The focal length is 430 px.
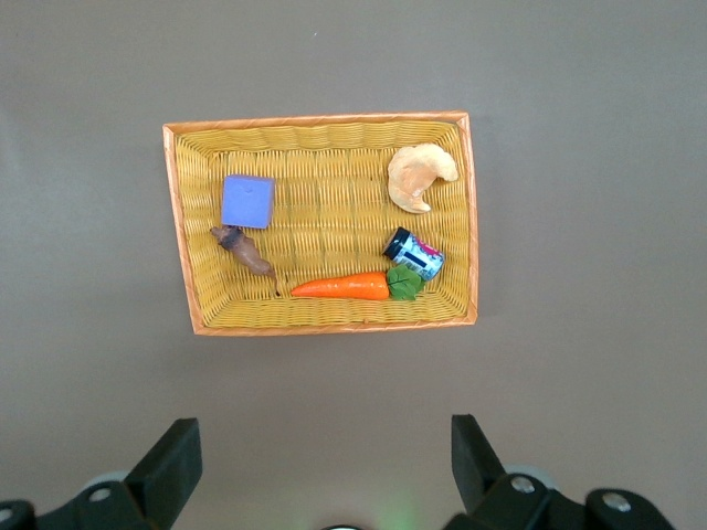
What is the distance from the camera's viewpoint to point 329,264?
59.5cm

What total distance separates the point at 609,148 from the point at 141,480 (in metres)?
0.64

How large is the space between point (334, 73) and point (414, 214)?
212 millimetres

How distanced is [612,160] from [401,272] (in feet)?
1.06

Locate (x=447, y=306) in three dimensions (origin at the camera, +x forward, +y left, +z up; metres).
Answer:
(0.563, -0.121, -0.052)

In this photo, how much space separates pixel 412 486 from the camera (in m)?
0.66

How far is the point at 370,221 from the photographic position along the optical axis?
581mm

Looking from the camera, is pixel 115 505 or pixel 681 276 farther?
pixel 681 276

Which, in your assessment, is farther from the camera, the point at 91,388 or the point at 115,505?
the point at 91,388

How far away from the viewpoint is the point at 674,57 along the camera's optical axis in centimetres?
54.6

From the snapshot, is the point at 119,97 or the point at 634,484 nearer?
the point at 119,97

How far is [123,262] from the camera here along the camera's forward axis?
60.2 cm

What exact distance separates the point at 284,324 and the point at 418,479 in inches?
12.92

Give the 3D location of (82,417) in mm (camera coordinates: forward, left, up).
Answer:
(644, 417, -230)

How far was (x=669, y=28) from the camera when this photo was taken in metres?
0.54

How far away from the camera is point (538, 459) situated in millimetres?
653

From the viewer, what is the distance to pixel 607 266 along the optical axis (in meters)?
0.60

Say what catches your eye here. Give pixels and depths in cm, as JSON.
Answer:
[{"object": "yellow tray", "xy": [322, 124], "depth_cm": 51.2}]
